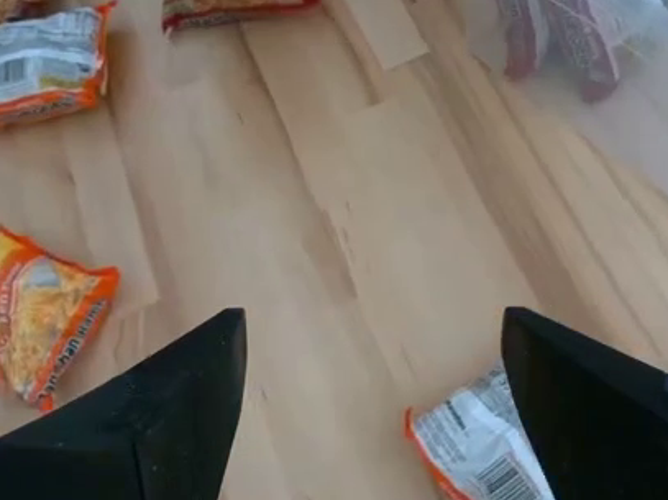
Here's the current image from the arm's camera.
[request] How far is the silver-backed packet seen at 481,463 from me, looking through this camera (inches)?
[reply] 12.0 inches
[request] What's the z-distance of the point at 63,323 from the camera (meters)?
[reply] 0.383 meters
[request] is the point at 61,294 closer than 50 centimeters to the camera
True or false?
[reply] true
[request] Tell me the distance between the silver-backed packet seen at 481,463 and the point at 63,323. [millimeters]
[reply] 297 millimeters
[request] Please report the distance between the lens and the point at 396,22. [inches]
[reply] 17.8 inches
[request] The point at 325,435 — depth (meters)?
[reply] 0.359 meters
